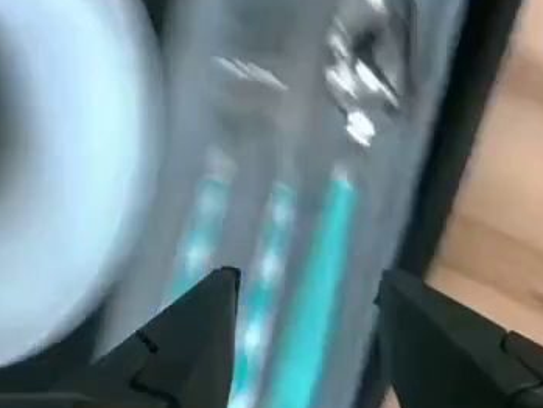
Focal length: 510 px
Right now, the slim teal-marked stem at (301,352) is 0.121 m from the gripper tips.
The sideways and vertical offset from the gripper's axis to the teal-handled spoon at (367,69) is 0.029 m to the right and 0.037 m up.
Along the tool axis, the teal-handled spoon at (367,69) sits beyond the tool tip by 0.118 m.
